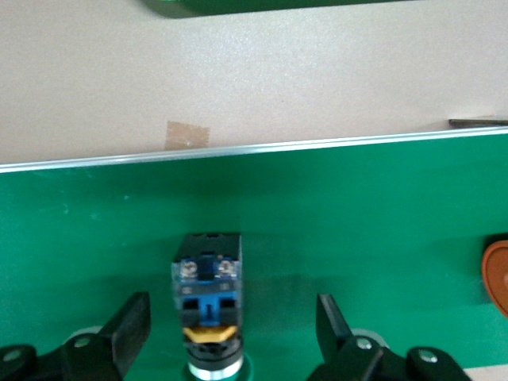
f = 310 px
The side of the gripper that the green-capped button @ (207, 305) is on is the left.
